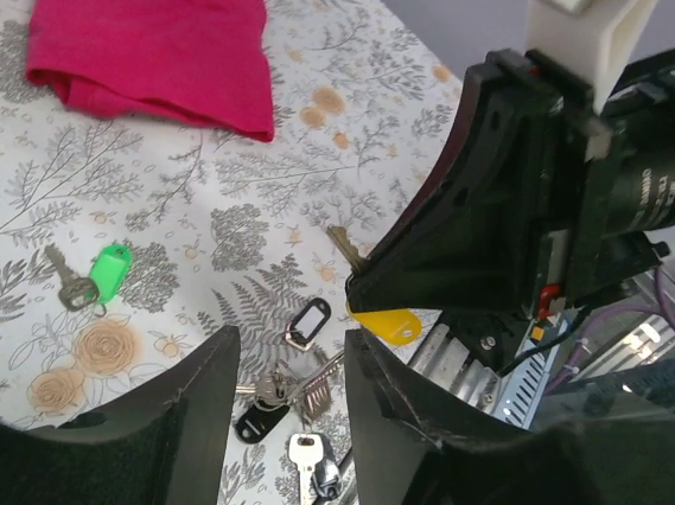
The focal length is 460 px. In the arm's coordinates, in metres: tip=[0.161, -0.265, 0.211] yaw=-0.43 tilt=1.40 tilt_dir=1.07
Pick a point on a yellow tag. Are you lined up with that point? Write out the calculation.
Yellow tag: at (384, 324)
Going straight down, the gripper lands at: (170, 439)
Offset right in the image ~ 0.079 m
Offset up in the image ~ 0.043 m
Image right, in the arm's axes = (cos(yaw), sin(yaw)) = (cos(-0.43), sin(-0.43)) = (0.909, -0.417)
Image up, in the arm's axes = (-sin(yaw), cos(yaw)) = (0.417, 0.909)
Move = offset right * image right + offset up * image up = 0.079 * (0.909, -0.417) + 0.043 * (0.417, 0.909) = (0.090, 0.006) m
New position = tip + move = (0.161, -0.265) + (0.090, 0.006) = (0.251, -0.259) m
Length of the move = sqrt(0.090**2 + 0.006**2) = 0.090 m
Lined up (within 0.02 m)? 0.090 >= 0.02, so no
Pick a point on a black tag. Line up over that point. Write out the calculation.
Black tag: at (254, 423)
Going straight down, the gripper lands at: (170, 439)
Offset right in the image ~ 0.057 m
Offset up in the image ~ 0.015 m
Image right, in the arm's axes = (cos(yaw), sin(yaw)) = (cos(-0.43), sin(-0.43)) = (0.909, -0.417)
Image up, in the arm's axes = (-sin(yaw), cos(yaw)) = (0.417, 0.909)
Move = offset right * image right + offset up * image up = 0.057 * (0.909, -0.417) + 0.015 * (0.417, 0.909) = (0.058, -0.010) m
New position = tip + move = (0.161, -0.265) + (0.058, -0.010) = (0.219, -0.275) m
Length of the move = sqrt(0.058**2 + (-0.010)**2) = 0.059 m
Lined up before moving (within 0.02 m)? 0.059 >= 0.02, so no
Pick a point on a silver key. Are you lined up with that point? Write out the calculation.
Silver key: at (304, 456)
Going straight down, the gripper lands at: (170, 439)
Offset right in the image ~ 0.098 m
Offset up in the image ~ -0.005 m
Image right, in the arm's axes = (cos(yaw), sin(yaw)) = (cos(-0.43), sin(-0.43)) = (0.909, -0.417)
Image up, in the arm's axes = (-sin(yaw), cos(yaw)) = (0.417, 0.909)
Move = offset right * image right + offset up * image up = 0.098 * (0.909, -0.417) + (-0.005) * (0.417, 0.909) = (0.087, -0.045) m
New position = tip + move = (0.161, -0.265) + (0.087, -0.045) = (0.248, -0.310) m
Length of the move = sqrt(0.087**2 + (-0.045)**2) = 0.098 m
Lined up (within 0.02 m)? 0.098 >= 0.02, so no
